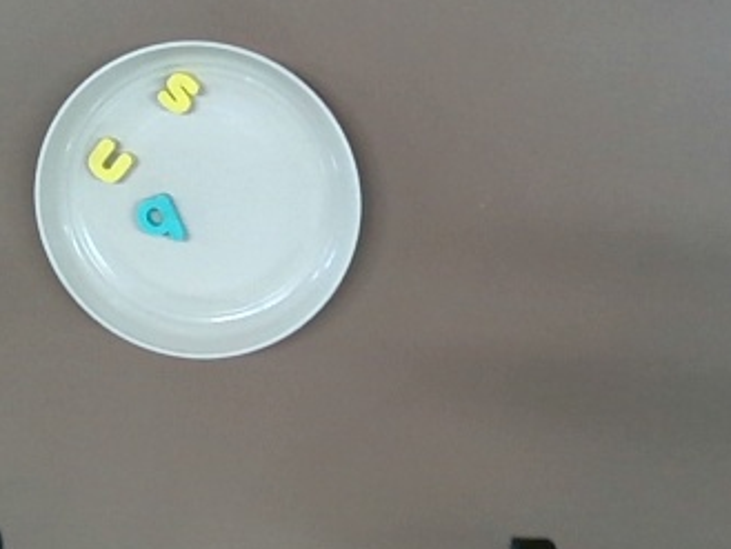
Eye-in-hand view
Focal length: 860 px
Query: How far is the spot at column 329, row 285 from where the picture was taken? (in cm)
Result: 54 cm.
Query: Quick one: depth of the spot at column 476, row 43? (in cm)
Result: 52 cm.
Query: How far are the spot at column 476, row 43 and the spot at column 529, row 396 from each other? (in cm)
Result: 24 cm.
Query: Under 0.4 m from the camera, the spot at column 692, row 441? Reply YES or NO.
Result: NO.
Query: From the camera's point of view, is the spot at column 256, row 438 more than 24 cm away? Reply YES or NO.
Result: YES.
